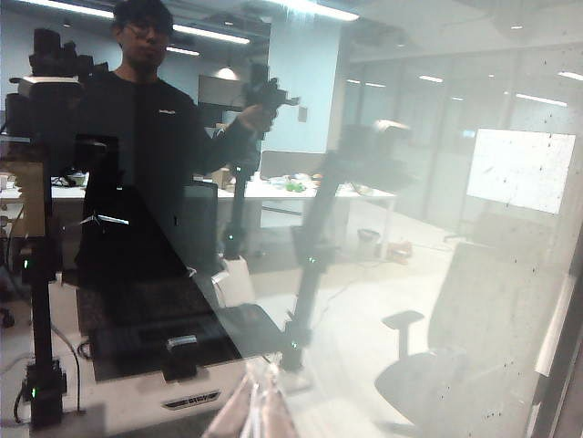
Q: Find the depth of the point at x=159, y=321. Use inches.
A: approximately 51.8 inches
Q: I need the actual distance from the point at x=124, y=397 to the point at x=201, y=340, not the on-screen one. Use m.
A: approximately 0.264 meters
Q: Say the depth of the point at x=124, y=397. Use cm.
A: approximately 103.3 centimeters
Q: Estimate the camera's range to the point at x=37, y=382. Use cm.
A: approximately 85.8 centimeters
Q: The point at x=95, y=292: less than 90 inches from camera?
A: yep
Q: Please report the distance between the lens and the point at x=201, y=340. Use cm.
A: approximately 124.1 centimeters
